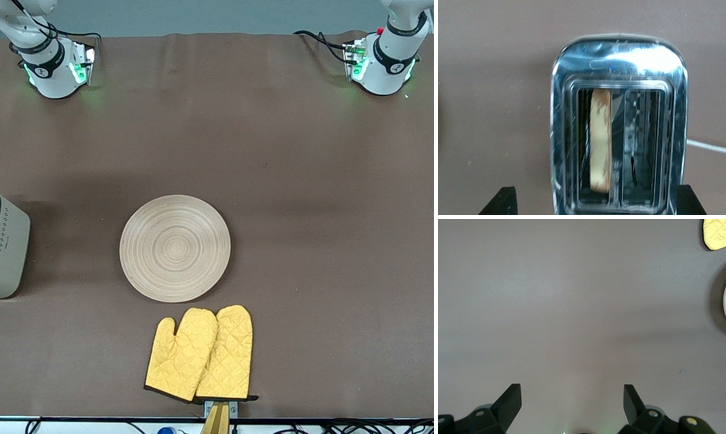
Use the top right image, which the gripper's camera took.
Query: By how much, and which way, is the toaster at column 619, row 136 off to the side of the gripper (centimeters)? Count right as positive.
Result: 1.8
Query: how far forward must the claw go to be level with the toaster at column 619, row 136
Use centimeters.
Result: 14.1
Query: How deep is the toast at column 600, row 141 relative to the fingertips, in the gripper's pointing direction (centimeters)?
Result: 12.1
